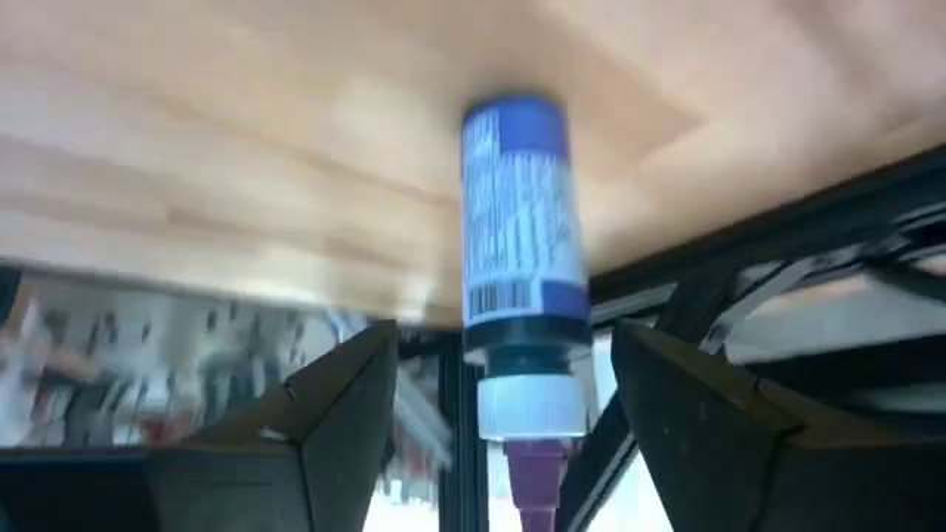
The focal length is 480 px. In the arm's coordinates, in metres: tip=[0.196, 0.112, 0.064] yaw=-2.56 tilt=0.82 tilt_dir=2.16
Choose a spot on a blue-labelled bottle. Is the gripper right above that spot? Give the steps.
Blue-labelled bottle: at (516, 209)
Going straight down, the gripper lands at: (506, 84)
Offset right in the image ≈ 0.002 m
Offset up in the image ≈ -0.010 m
Image right, in the arm's axes = (cos(yaw), sin(yaw)) = (cos(-2.56), sin(-2.56)) = (-0.836, -0.549)
Image up, in the arm's axes = (-sin(yaw), cos(yaw)) = (0.549, -0.836)
Move = offset right × image right + offset up × image up = 0.002 × (-0.836, -0.549) + (-0.010) × (0.549, -0.836) = (-0.007, 0.007) m
New position = tip + move = (0.196, 0.112) + (-0.007, 0.007) = (0.189, 0.119) m
Distance to move = √((-0.007)² + 0.007²) = 0.010 m
Lined up (within 0.02 m)? 0.010 < 0.02, so yes
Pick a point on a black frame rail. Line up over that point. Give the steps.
Black frame rail: at (769, 251)
Going straight down, the gripper lands at: (506, 84)
Offset right in the image ≈ 0.125 m
Offset up in the image ≈ -0.090 m
Image right, in the arm's axes = (cos(yaw), sin(yaw)) = (cos(-2.56), sin(-2.56)) = (-0.836, -0.549)
Image up, in the arm's axes = (-sin(yaw), cos(yaw)) = (0.549, -0.836)
Move = offset right × image right + offset up × image up = 0.125 × (-0.836, -0.549) + (-0.090) × (0.549, -0.836) = (-0.154, 0.007) m
New position = tip + move = (0.196, 0.112) + (-0.154, 0.007) = (0.042, 0.119) m
Distance to move = √((-0.154)² + 0.007²) = 0.154 m
Lined up before moving (within 0.02 m)? 0.154 ≥ 0.02, so no
